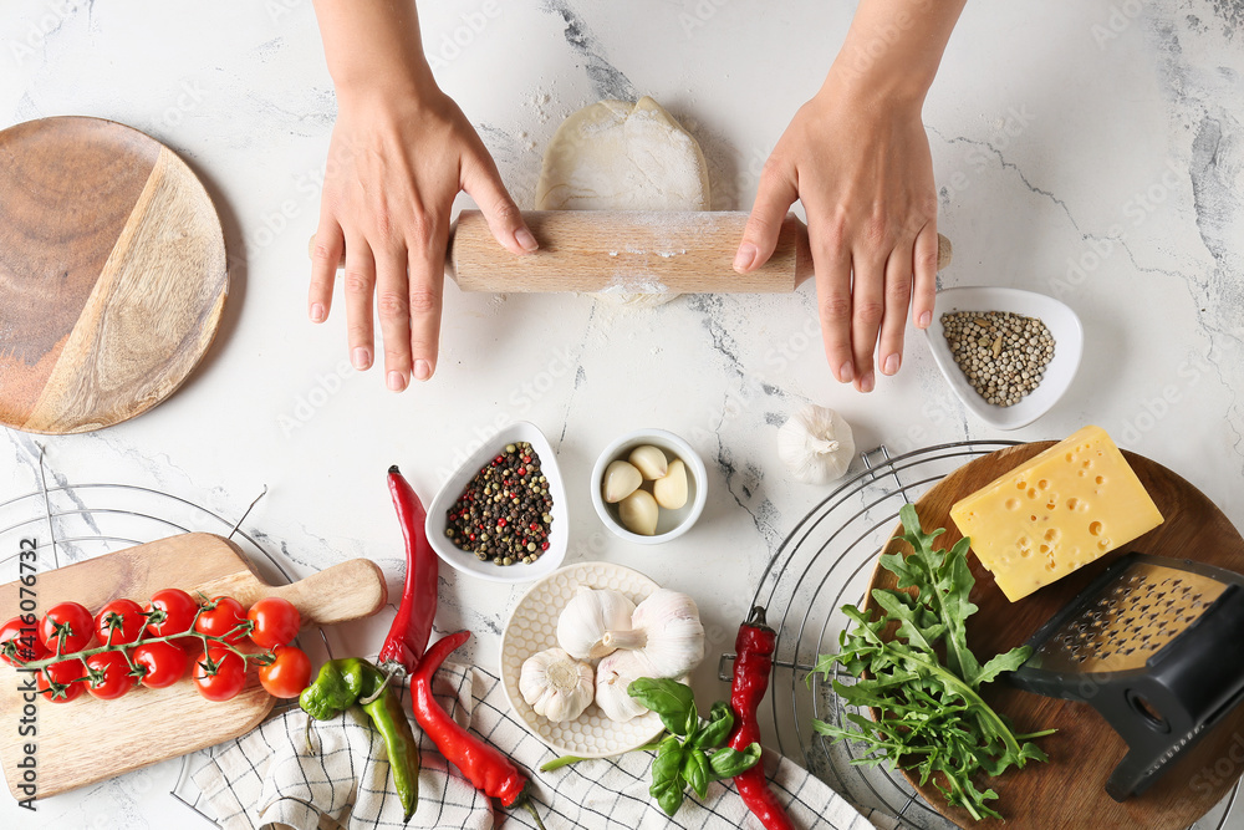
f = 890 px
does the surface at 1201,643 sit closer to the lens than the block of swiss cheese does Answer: Yep.
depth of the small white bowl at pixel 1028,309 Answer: 0.584 meters.
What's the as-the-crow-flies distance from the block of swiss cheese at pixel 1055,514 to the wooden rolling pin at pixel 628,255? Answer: 0.284 meters.
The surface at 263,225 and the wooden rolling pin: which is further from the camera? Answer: The surface at 263,225.
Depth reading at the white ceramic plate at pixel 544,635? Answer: 0.579 meters.
